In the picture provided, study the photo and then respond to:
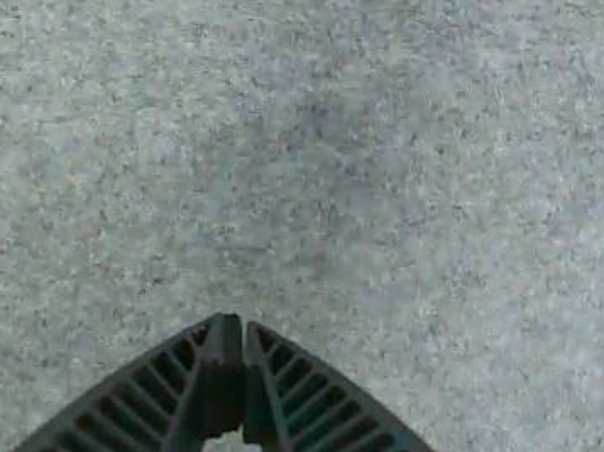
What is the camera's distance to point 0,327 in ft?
0.990

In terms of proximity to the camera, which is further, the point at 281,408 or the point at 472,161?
the point at 472,161

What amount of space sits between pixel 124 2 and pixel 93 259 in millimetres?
119

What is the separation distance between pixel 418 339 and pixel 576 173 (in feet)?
0.402

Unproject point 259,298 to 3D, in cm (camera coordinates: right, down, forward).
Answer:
(-1.8, 3.2, 33.0)

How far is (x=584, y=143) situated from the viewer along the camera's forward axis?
0.392 metres

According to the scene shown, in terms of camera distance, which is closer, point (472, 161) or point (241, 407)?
point (241, 407)

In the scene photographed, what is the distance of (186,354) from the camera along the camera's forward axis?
12.8 cm

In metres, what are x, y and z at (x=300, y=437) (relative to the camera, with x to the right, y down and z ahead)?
(0.000, 0.029, 0.104)

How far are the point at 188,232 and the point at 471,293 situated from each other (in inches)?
5.28

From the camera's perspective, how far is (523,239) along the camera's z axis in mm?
371

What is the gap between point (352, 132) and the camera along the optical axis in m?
0.358

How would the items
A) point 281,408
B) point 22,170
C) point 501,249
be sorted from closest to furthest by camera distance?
point 281,408
point 22,170
point 501,249

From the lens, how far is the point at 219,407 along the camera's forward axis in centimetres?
12.6

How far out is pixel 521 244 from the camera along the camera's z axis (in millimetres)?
370

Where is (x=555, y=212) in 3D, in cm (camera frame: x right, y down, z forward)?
(12.5, -0.7, 37.9)

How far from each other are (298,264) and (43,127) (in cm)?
12.4

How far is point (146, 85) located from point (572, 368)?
0.236m

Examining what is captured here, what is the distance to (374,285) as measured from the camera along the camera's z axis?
13.61 inches

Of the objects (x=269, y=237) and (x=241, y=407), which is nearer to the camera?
(x=241, y=407)

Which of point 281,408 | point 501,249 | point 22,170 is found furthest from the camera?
point 501,249

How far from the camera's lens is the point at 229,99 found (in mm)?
346

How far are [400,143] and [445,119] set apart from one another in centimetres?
2.8
